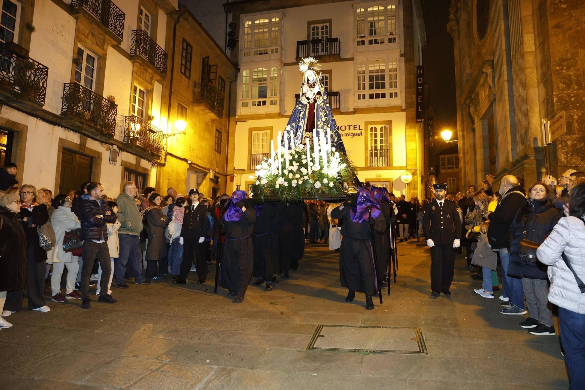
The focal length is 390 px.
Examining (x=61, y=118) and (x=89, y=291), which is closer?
(x=89, y=291)

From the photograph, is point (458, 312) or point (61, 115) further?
point (61, 115)

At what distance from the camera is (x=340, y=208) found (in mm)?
6644

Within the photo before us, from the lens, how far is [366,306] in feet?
20.1

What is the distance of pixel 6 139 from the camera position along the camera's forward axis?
35.7 ft

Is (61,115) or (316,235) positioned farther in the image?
(316,235)

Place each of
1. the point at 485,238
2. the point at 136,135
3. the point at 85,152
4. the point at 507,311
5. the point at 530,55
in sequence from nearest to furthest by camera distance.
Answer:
the point at 507,311 < the point at 485,238 < the point at 530,55 < the point at 85,152 < the point at 136,135

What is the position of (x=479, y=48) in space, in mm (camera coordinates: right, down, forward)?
(7927, -6181, 16493)

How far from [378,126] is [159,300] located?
20.2 m

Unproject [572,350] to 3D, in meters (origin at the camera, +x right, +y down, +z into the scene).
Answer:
(2.19, 1.22, 3.05)

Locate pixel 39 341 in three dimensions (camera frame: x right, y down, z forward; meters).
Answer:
(-2.94, 1.70, 4.49)

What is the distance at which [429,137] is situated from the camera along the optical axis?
35.1 meters

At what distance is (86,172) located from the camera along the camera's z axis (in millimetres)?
14113

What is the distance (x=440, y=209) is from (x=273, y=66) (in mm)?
21070

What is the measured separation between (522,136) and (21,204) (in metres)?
12.1

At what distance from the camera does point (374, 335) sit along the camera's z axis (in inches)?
187

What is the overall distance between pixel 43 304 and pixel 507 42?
1432 cm

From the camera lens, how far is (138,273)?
800 centimetres

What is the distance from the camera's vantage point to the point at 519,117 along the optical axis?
11423 mm

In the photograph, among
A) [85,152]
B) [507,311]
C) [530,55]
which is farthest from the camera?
[85,152]

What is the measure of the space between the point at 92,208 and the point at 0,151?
6760mm

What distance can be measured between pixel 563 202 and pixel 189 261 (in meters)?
6.69

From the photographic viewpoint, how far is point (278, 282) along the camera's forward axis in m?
8.40
